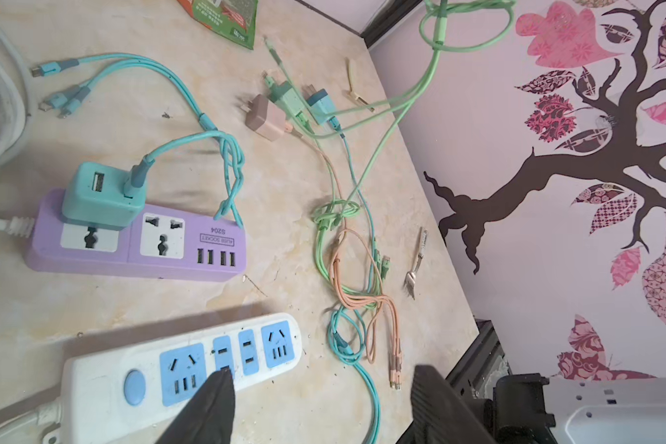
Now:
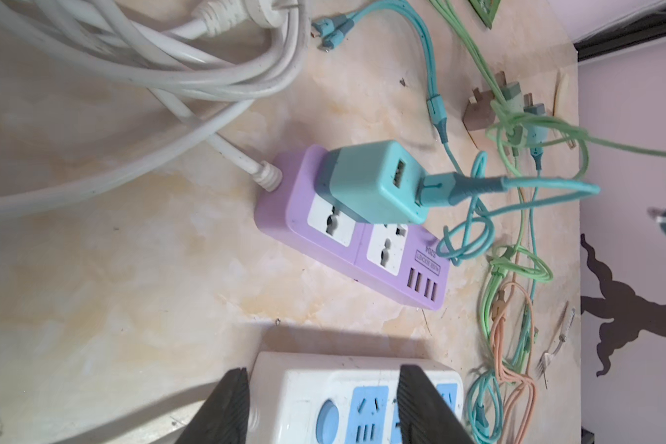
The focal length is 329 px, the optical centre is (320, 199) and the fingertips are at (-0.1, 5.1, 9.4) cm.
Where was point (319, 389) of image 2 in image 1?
[116, 364]
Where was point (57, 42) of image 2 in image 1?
out of view
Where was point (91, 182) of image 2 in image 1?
out of view
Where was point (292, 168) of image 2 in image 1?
[37, 212]
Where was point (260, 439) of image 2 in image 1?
[66, 422]
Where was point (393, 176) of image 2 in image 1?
[92, 185]
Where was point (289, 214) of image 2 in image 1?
[36, 245]
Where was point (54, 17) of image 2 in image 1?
out of view
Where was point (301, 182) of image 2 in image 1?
[43, 219]
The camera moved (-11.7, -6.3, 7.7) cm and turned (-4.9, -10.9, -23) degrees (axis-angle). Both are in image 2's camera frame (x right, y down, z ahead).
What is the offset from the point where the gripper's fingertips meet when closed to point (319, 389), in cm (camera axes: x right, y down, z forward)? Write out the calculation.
Same point in image 1: (116, 364)
Lens distortion: small
With the camera's turn undone = (116, 364) rotated by (4.9, 10.9, 23) degrees = (162, 248)
Shift in x = 162 - 319 = -157 px
Pixels from centre = 162 - 320 = -158 px
Depth = (focal length * move right - pixels from centre * move ahead) / shift = (329 * (-11.7) - (-158) * 7.7) / (-157) = (-3849.3 - (-1216.6)) / (-157) = -2632.7 / (-157) = 16.8 cm
Right of the camera: about -0.1 cm
Down from the camera: about 9.0 cm
Offset = (right, down, depth) - fingertips = (-0.1, 9.0, 16.8) - (-0.1, 5.1, 9.4) = (0.0, 3.9, 7.4) cm
Would the fingertips close on that exact spot? no
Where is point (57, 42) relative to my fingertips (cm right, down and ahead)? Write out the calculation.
Same point in image 1: out of view, so can't triangulate
Depth by eye: about 11.2 cm
Right of the camera: about -9.0 cm
Down from the camera: about -5.0 cm
Offset = (right, down, depth) - fingertips = (-9.0, -5.0, 11.2) - (-0.1, 5.1, 9.4) = (-8.9, -10.1, 1.8) cm
Would the fingertips close on that exact spot? no
